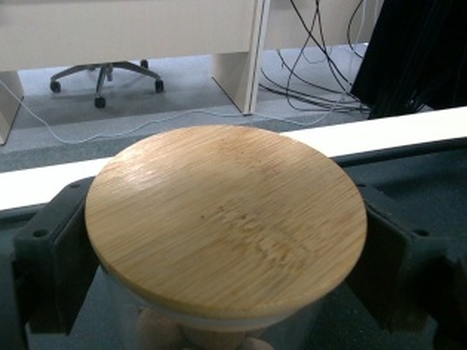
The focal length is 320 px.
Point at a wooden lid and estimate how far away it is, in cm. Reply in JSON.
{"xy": [226, 224], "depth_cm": 6.1}
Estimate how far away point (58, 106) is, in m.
1.74
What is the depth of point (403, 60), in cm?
112.9
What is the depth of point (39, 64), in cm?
128.4
